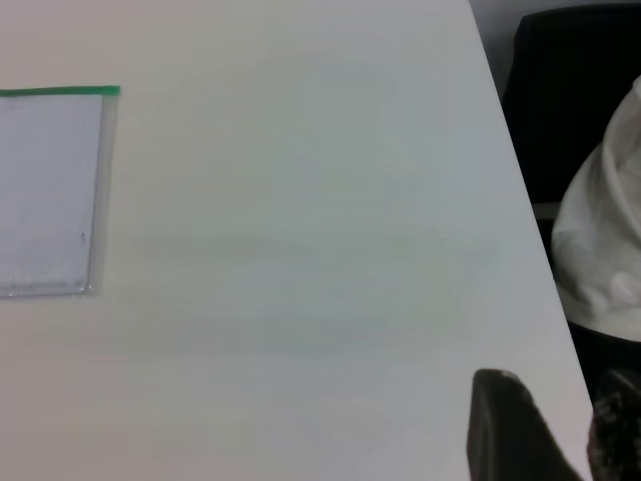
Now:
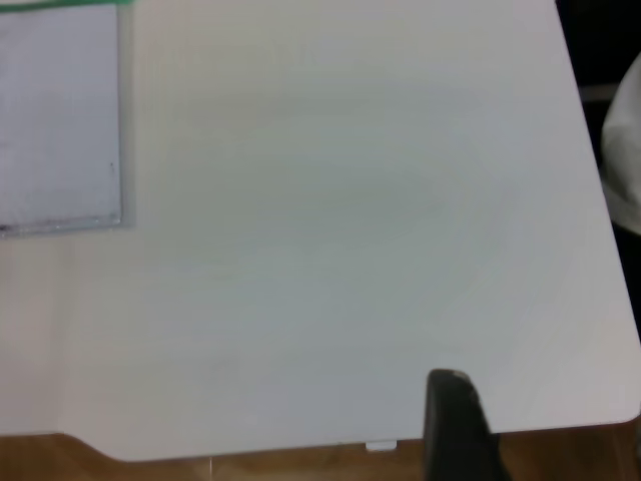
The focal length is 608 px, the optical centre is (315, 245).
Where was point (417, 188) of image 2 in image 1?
[378, 266]
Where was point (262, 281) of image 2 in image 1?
[225, 349]
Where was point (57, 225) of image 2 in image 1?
[21, 290]
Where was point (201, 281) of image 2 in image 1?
[163, 348]
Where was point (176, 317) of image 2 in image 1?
[134, 383]
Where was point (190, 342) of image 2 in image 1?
[147, 409]
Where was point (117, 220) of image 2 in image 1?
[82, 288]
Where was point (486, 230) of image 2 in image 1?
[444, 307]
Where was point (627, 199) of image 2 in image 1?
[577, 298]
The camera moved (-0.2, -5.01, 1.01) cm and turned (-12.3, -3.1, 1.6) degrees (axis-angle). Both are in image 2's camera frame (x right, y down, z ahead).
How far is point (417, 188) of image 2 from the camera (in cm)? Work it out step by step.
Match in image 1: (378, 266)
Lens distortion: small
With the camera's turn undone = (378, 266) rotated by (12.3, 3.1, -1.6) degrees = (412, 132)
Shift in y = 132 - 188 = -56 px
Pixels from centre = 132 - 245 = -113 px
Depth = (focal length * move down - pixels from centre * move ahead) / shift = (608 * (-5.01) - (-113) * 1.01) / (-56) = (-3046.08 - (-114.13)) / (-56) = -2931.95 / (-56) = 52.4 cm
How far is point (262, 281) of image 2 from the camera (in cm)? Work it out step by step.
Match in image 1: (225, 349)
Lens distortion: small
With the camera's turn undone = (225, 349) rotated by (12.3, 3.1, -1.6) degrees = (261, 219)
Shift in y = 219 - 281 = -62 px
Pixels from centre = 219 - 245 = -26 px
Depth = (focal length * move down - pixels from centre * move ahead) / shift = (608 * (-5.01) - (-26) * 1.01) / (-62) = (-3046.08 - (-26.26)) / (-62) = -3019.82 / (-62) = 48.7 cm
